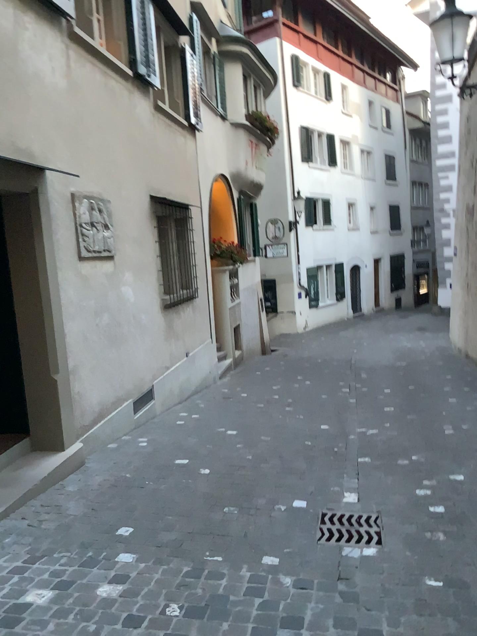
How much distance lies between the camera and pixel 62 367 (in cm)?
441

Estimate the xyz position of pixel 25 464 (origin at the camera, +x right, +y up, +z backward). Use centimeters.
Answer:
(-168, -122, -416)

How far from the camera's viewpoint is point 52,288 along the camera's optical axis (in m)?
4.31

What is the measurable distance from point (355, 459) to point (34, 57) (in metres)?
4.23

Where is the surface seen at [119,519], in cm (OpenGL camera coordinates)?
(-74, -131, -331)

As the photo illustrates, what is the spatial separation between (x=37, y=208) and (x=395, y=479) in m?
3.46

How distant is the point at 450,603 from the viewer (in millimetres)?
2273

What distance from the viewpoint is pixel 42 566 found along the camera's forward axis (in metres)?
2.70

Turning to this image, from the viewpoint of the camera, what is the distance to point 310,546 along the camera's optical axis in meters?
2.90

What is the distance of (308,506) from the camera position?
11.5 feet

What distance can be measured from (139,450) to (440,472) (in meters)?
2.60

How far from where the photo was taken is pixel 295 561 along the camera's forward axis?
8.93 ft

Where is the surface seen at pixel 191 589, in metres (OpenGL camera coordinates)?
(-0.21, -1.29, -2.44)

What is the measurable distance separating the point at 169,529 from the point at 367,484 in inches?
60.9

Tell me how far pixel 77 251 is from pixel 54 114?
46.3 inches

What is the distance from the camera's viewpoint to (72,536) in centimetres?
306

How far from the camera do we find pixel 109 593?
2.41 metres
